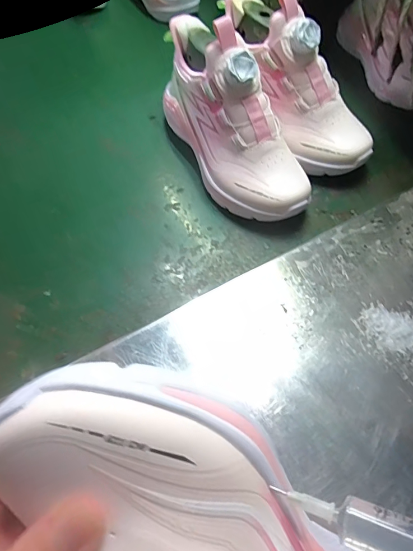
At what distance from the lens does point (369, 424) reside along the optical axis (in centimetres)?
29.2

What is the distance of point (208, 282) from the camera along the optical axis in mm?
377

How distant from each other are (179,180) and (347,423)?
29.4 centimetres

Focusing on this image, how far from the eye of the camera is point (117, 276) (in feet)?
1.233

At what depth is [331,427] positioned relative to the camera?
289 mm

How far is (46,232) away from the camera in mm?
397

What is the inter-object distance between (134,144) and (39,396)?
1.252ft

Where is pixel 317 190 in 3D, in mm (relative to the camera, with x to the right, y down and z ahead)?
(122, -94, 431)

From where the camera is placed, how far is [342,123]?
417 millimetres

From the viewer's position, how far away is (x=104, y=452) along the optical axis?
0.441 ft

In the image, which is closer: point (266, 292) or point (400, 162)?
point (266, 292)

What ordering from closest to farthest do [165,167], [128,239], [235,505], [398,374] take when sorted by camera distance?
1. [235,505]
2. [398,374]
3. [128,239]
4. [165,167]

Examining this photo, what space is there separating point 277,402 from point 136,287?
0.541ft

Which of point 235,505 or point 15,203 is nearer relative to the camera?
point 235,505

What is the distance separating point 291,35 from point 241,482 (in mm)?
396

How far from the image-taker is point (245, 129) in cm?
37.8

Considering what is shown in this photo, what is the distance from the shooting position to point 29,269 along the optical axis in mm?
375

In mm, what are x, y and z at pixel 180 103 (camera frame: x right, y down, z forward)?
(-28, -186, 425)

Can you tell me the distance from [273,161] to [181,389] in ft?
0.939

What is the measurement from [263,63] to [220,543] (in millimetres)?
420

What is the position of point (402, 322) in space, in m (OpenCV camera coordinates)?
(0.165, 0.039, 0.331)

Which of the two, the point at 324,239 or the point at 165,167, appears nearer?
the point at 324,239

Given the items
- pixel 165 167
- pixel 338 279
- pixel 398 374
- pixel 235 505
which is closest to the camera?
pixel 235 505
